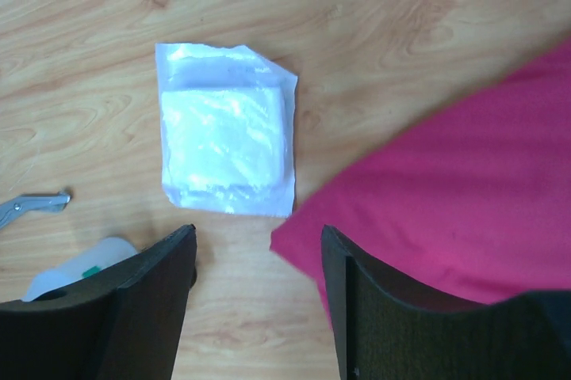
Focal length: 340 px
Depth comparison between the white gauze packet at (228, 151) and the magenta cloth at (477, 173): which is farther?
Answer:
white gauze packet
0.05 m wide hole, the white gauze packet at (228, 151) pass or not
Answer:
Nope
